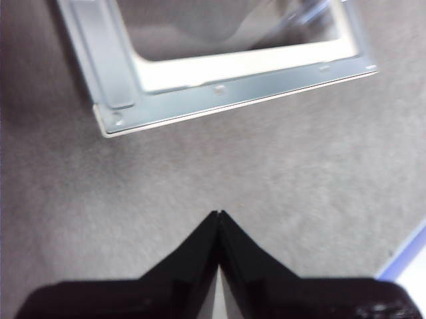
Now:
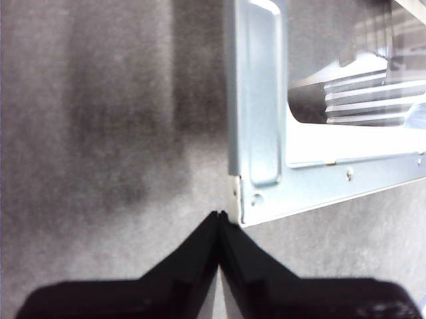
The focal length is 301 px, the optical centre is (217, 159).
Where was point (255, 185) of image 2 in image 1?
[111, 107]
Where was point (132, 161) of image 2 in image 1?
[51, 123]
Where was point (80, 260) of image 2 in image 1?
[31, 192]
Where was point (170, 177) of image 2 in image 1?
[87, 129]
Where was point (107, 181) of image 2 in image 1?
[36, 139]
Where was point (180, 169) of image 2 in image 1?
[94, 123]
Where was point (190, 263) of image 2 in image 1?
on the gripper
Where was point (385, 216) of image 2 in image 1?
[345, 130]
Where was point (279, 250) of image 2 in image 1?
[215, 171]
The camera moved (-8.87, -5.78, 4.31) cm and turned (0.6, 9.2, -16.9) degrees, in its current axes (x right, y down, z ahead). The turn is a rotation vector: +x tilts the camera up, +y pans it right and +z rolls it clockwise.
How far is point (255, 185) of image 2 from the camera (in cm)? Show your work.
Match in image 1: (111, 107)
Lens distortion: small
With the camera's turn undone = (111, 107) rotated by (-0.6, -9.2, 16.9) degrees = (75, 69)
Disparity in x = 75 − 255 = -180 px
Pixels from centre = 75 − 217 = -142 px
Depth = (focal length × move right − pixels from centre × move ahead) / disparity = (301 × (-8.87) − (-142) × 4.31) / (-180) = (-2669.87 − (-612.02)) / (-180) = -2057.85 / (-180) = 11.4 cm
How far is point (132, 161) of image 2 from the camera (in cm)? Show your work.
Match in image 1: (51, 123)
Lens distortion: small
With the camera's turn undone = (51, 123) rotated by (-0.6, -9.2, 16.9) degrees = (2, 63)
Disparity in x = 2 − 132 = -130 px
Pixels from centre = 2 − 217 = -215 px
Depth = (focal length × move right − pixels from centre × move ahead) / disparity = (301 × (-8.87) − (-215) × 4.31) / (-130) = (-2669.87 − (-926.65)) / (-130) = -1743.22 / (-130) = 13.4 cm
